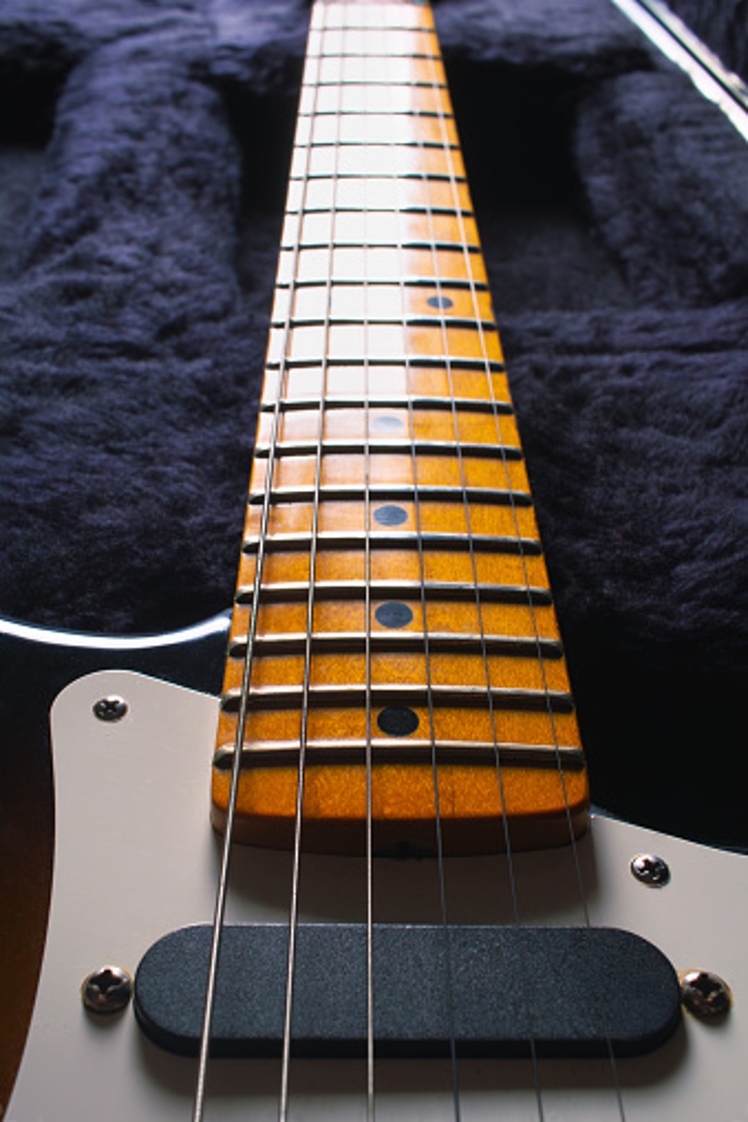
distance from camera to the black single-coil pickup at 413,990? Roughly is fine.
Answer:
22 centimetres
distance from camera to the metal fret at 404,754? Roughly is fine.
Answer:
24 centimetres
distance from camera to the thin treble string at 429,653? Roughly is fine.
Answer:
26 centimetres
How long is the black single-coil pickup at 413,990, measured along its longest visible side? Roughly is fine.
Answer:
8 centimetres
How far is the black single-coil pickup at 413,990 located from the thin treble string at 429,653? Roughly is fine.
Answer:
6 centimetres
